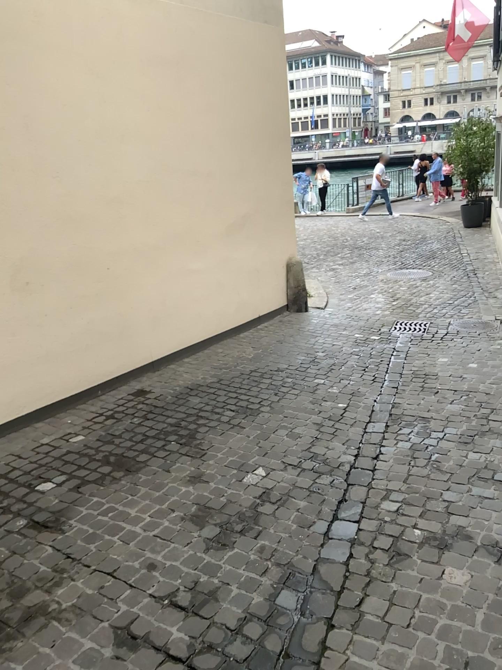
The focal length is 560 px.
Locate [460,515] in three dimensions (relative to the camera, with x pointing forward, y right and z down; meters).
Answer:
(2.69, 1.01, 0.90)

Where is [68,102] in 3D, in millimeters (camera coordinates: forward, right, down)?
(4031, -1307, -1620)

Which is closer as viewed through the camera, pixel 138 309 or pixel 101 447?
pixel 101 447

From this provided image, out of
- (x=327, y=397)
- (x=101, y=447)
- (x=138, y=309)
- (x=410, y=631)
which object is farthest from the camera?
(x=138, y=309)

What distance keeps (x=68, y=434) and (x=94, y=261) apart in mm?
1384

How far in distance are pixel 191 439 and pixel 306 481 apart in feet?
3.00

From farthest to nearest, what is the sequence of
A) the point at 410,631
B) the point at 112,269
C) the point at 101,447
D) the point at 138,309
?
the point at 138,309 > the point at 112,269 > the point at 101,447 > the point at 410,631

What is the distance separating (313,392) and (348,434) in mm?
773

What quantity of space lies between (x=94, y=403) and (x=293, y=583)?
250 centimetres

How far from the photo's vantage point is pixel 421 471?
3135 mm

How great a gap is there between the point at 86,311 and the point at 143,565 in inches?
95.1

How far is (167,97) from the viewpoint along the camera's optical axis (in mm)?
4848

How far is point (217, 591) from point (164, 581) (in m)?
0.23

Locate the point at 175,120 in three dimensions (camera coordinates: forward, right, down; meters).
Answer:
(4.95, -0.66, -1.83)

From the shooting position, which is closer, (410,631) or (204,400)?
(410,631)

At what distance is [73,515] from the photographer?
2.84m

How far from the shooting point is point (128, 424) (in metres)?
3.95

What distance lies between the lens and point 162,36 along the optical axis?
4.75m

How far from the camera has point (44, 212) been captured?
396 cm

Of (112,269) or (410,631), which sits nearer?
(410,631)

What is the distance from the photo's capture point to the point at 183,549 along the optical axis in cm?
254

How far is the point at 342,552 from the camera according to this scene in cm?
249

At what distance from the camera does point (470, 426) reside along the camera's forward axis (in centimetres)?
368
